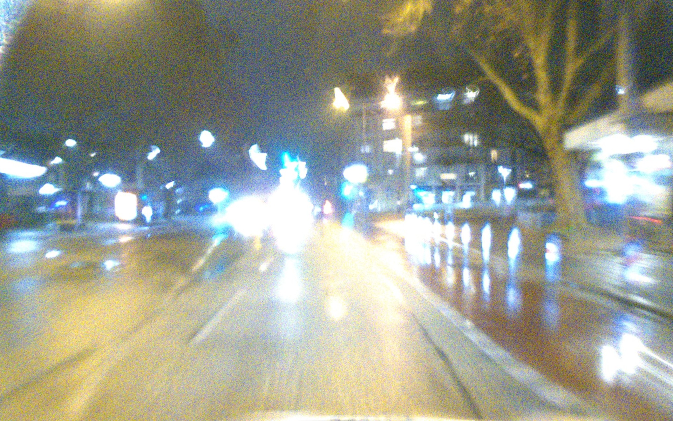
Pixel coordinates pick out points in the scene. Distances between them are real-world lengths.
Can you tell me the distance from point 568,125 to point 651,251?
10026mm

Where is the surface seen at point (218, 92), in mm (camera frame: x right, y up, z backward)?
(-10690, 9457, -49110)

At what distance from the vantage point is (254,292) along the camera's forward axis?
8.80 meters

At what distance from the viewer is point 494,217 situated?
48.6 ft

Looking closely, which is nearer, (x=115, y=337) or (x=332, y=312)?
(x=115, y=337)

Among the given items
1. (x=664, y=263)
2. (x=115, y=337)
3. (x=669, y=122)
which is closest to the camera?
(x=115, y=337)

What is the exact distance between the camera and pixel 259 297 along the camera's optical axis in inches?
330

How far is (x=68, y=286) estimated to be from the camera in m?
9.72

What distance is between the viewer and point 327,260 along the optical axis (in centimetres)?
1346

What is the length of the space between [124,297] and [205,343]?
3.08 m

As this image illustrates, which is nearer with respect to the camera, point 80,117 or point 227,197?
point 80,117

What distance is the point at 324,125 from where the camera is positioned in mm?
57459

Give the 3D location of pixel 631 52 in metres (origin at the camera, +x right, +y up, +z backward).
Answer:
(6.24, 3.17, -12.22)

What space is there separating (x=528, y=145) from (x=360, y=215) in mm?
18425

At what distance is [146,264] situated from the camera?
43.0 feet

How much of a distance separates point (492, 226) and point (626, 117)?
164 inches

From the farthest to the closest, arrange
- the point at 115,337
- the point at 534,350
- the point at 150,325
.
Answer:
the point at 150,325 → the point at 115,337 → the point at 534,350

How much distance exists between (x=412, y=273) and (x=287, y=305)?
405 centimetres

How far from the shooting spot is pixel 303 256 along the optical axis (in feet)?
46.6

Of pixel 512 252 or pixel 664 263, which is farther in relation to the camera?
pixel 512 252

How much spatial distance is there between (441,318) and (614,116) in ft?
27.4

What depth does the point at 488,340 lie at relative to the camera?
6005 mm

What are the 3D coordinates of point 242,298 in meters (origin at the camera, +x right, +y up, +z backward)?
(-1.47, -1.27, -8.35)
